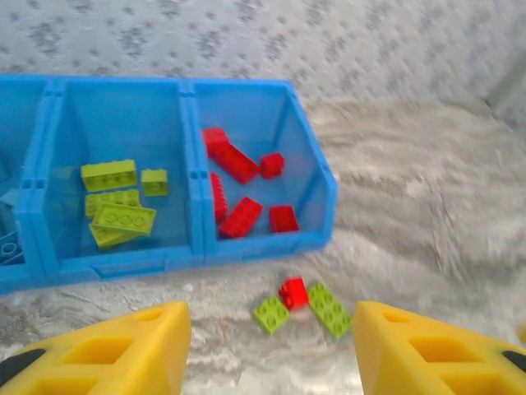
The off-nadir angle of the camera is 38 deg.
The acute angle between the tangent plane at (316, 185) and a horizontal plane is 87 deg.
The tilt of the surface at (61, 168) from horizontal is 89 deg.
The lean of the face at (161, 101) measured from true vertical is 2 deg.
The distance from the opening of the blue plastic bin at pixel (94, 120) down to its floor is 0.110 metres.
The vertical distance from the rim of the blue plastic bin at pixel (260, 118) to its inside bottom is 0.109 metres.
